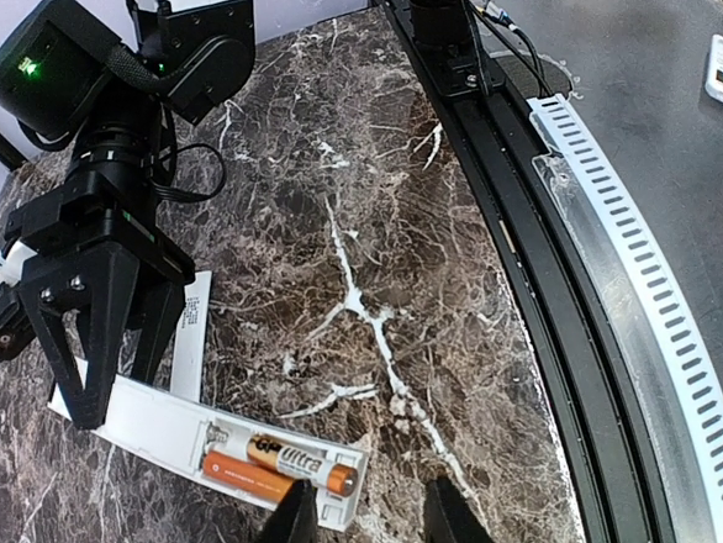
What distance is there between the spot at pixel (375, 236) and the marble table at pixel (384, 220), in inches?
Roughly 0.6 in.
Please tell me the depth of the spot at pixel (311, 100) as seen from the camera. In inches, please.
Roughly 16.8 in.
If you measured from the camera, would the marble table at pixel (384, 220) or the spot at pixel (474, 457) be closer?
The spot at pixel (474, 457).
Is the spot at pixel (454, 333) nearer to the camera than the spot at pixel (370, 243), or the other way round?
The spot at pixel (454, 333).
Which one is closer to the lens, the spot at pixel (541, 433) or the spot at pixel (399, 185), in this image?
The spot at pixel (541, 433).
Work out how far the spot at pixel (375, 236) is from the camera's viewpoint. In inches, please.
Roughly 13.0 in.
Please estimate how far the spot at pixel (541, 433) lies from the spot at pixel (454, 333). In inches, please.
Roughly 3.5 in.
